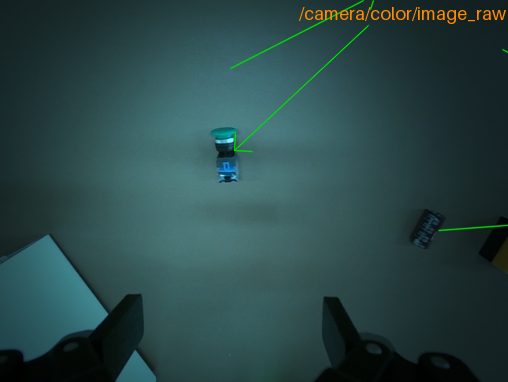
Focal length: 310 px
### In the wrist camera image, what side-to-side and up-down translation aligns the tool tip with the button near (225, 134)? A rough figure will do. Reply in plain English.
About 30 mm to the left and 110 mm up.

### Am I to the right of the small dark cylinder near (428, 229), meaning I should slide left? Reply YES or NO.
NO

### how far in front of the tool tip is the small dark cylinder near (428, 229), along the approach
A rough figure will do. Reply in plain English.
The small dark cylinder near (428, 229): 332 mm.

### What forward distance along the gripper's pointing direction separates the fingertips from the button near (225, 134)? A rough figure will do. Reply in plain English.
292 mm in the pointing direction.

